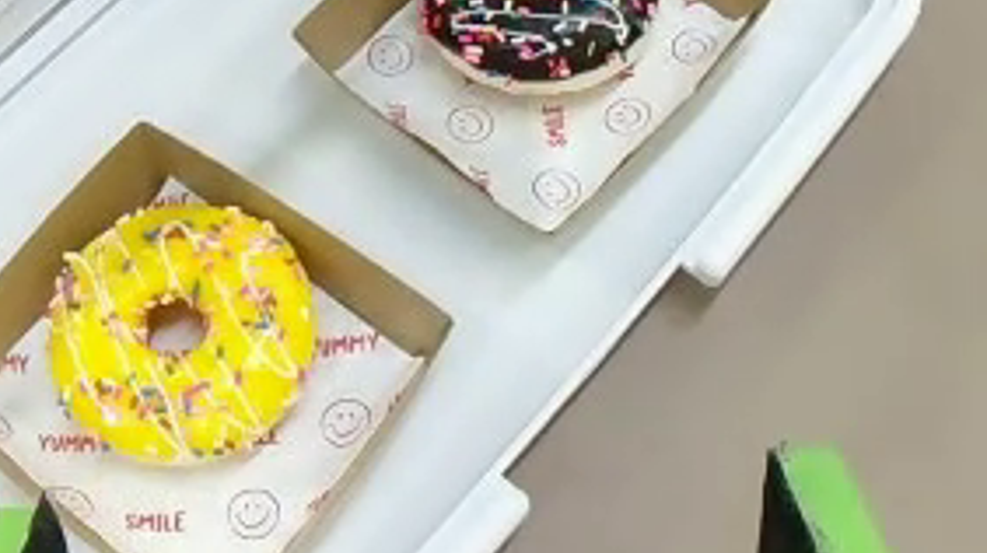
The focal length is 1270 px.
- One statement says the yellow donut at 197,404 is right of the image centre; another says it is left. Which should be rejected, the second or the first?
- the first
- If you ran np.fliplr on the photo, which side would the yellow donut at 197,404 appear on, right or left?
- right
